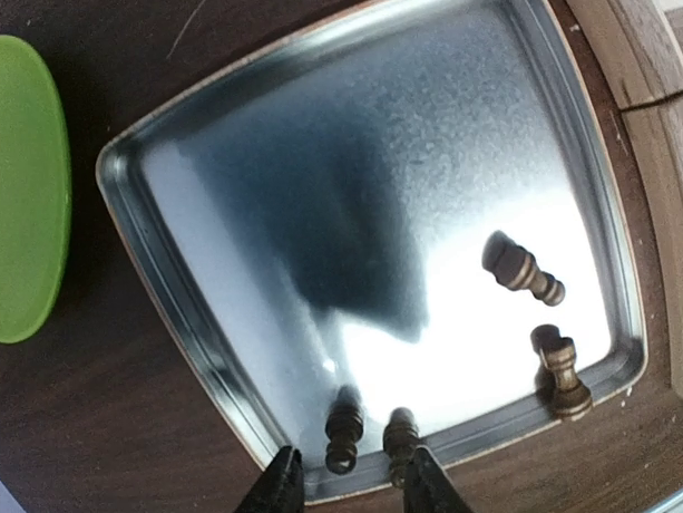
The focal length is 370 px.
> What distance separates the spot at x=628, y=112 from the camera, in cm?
Somewhere near 10.4cm.
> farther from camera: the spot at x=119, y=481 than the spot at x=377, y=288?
Yes.
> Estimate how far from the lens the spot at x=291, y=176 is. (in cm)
Somewhere near 12.5cm.
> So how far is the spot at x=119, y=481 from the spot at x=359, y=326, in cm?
It comes to 18.2cm.
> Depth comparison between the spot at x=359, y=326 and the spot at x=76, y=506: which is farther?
The spot at x=76, y=506, by depth.
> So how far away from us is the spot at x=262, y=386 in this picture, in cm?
Maybe 14.4cm.
